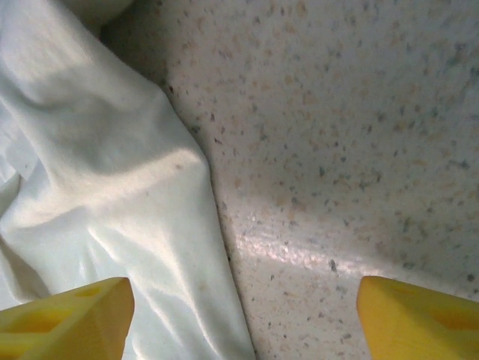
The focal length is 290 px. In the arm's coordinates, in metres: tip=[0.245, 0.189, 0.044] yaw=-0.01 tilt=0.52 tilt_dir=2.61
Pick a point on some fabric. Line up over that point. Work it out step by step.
Fabric: pixel (107, 194)
Spot straight below the gripper: (280, 250)
Gap right in the picture: about -0.096 m
Gap up in the picture: about 0.016 m
Picture right, in the arm's axes = (cos(yaw), sin(yaw)) = (cos(-0.01), sin(-0.01)) = (1.000, -0.010)
Picture up, in the arm's axes = (-sin(yaw), cos(yaw)) = (0.010, 1.000)
Move = gap right * picture right + gap up * picture up = -0.096 * (1.000, -0.010) + 0.016 * (0.010, 1.000) = (-0.096, 0.017) m
Goal = tip + move = (0.245, 0.189) + (-0.096, 0.017) = (0.149, 0.206) m
Distance to move = sqrt((-0.096)^2 + 0.017^2) = 0.097 m
Lined up before moving (within 0.02 m)? 0.097 >= 0.02, so no
